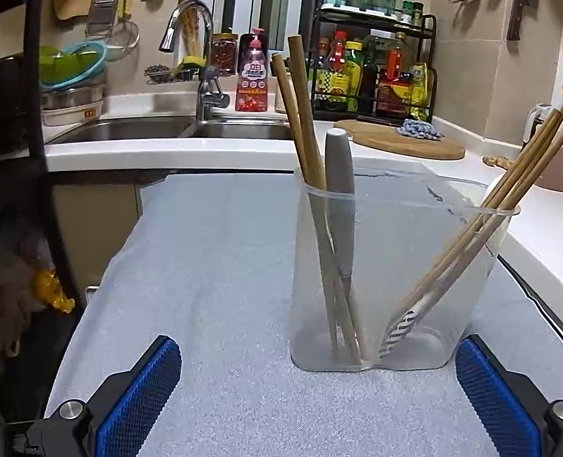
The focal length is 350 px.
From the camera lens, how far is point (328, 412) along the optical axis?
22.7cm

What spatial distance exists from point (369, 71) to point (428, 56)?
222 mm

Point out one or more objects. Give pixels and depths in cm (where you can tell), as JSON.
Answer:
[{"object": "white striped utensil", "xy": [403, 327], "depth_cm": 24.6}, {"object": "grey mat", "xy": [263, 436], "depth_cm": 20.7}, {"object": "sink", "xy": [162, 128], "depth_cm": 96.7}, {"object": "clear plastic two-part utensil holder", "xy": [392, 279]}, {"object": "grey-handled utensil", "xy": [340, 172], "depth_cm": 18.7}, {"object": "black shelf", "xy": [36, 52]}]

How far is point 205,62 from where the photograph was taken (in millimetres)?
942

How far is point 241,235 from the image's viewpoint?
17.84 inches

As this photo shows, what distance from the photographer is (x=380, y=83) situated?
1.01 metres

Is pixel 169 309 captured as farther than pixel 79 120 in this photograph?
No

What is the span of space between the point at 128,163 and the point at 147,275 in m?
0.37

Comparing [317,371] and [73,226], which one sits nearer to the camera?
[317,371]

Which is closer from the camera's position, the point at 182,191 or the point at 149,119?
the point at 182,191

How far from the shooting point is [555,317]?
0.971ft

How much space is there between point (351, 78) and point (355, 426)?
1.02m

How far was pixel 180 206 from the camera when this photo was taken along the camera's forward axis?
1.743ft

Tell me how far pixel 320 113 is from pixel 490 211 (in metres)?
0.90

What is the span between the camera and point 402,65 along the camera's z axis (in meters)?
1.00

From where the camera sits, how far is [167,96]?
112.2 centimetres

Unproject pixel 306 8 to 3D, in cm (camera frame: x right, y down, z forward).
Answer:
(6.9, -81.7, 108.9)

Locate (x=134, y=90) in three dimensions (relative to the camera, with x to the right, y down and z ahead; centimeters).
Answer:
(-54.1, -49.8, 110.4)
